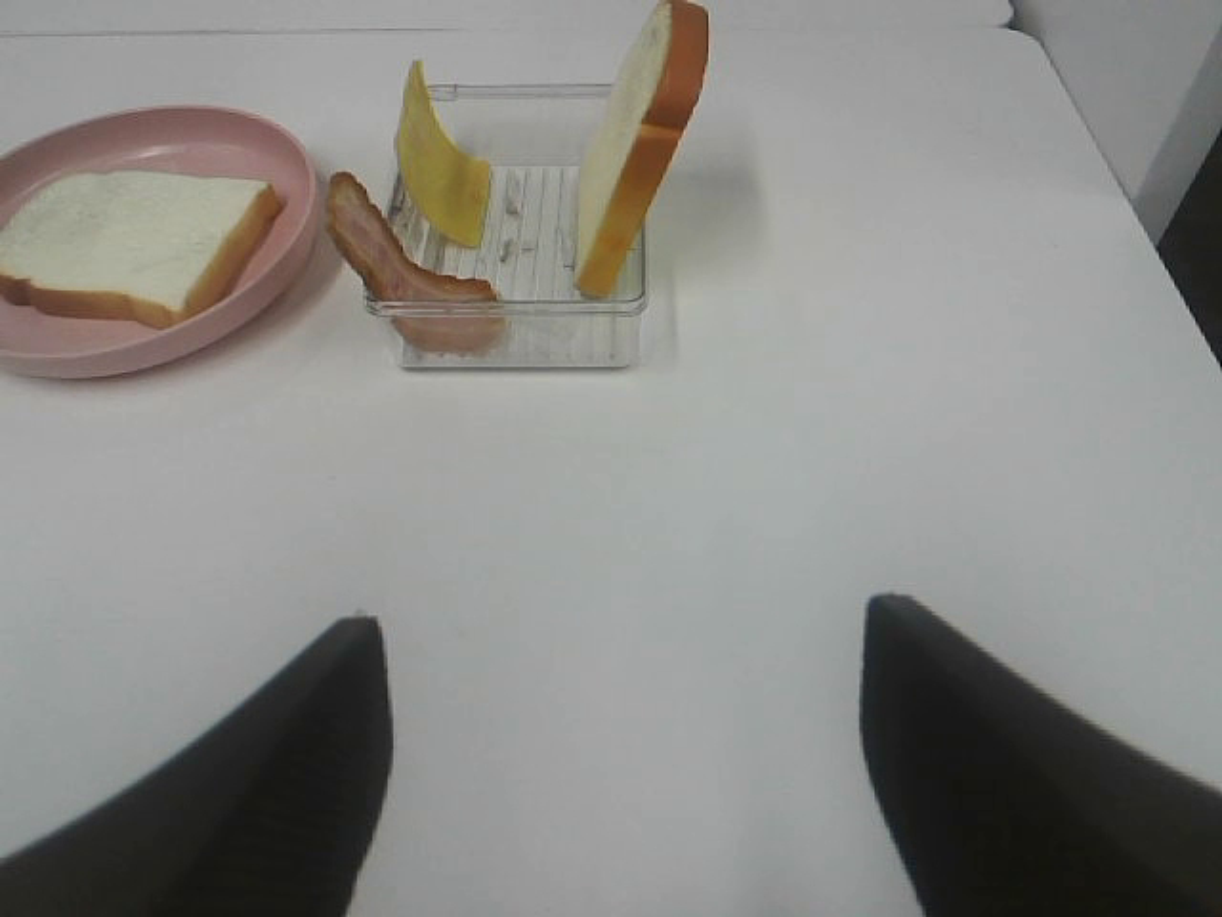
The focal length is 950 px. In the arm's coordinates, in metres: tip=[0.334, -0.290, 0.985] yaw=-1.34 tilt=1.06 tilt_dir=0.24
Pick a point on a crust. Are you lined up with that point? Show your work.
Crust: at (676, 94)
Spot straight below the gripper: below the image
Error right in the image ~ 0.030 m
Error up in the image ~ 0.306 m
Image right, in the arm's axes = (cos(yaw), sin(yaw)) = (cos(-1.34), sin(-1.34)) = (0.229, -0.973)
Image up, in the arm's axes = (-sin(yaw), cos(yaw)) = (0.973, 0.229)
Move = error right * image right + error up * image up = 0.030 * (0.229, -0.973) + 0.306 * (0.973, 0.229) = (0.305, 0.041) m
Target = tip + move = (0.334, -0.290) + (0.305, 0.041) = (0.639, -0.249) m
Length of the move = sqrt(0.305**2 + 0.041**2) = 0.308 m
Lined up (within 0.02 m)? 0.308 >= 0.02, so no
